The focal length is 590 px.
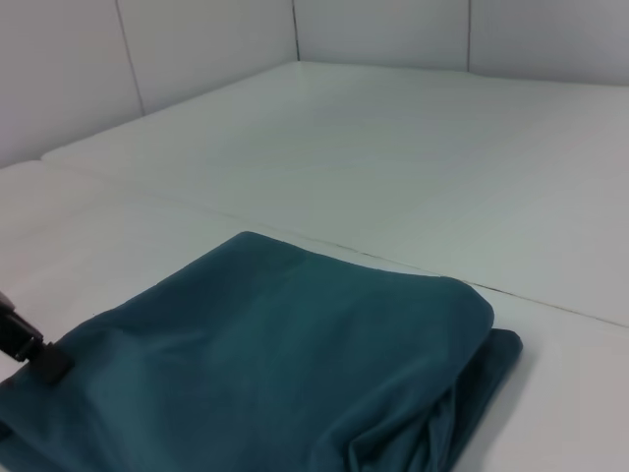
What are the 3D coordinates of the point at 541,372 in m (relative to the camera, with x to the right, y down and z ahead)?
(0.139, 0.084, 0.379)

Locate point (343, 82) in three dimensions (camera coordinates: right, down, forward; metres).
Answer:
(0.042, -0.284, 1.087)

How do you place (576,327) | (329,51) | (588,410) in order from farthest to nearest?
(329,51), (576,327), (588,410)

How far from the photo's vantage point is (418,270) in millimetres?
500

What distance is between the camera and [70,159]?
0.867m

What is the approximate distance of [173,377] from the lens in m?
0.404

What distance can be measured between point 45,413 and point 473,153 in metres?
0.535

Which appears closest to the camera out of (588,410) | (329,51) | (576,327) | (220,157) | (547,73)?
(588,410)

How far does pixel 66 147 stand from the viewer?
0.924 meters

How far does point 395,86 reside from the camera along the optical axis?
1020 mm

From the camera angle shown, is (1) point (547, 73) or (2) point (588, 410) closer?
(2) point (588, 410)

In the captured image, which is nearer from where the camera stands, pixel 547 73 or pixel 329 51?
pixel 547 73

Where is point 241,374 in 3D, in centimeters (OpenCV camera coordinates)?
(-5.3, 9.1, 40.1)

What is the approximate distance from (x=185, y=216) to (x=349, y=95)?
0.462 meters

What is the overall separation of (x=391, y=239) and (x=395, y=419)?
0.231 meters

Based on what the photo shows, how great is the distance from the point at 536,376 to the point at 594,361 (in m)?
0.040

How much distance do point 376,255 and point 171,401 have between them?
0.736 ft

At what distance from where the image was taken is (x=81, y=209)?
2.290 feet

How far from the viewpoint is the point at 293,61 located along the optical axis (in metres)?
1.275

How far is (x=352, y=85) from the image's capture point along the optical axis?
1059 mm

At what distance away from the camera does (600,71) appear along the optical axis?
88.8 cm

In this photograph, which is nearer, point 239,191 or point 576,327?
point 576,327

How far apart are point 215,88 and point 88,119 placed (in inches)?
10.35
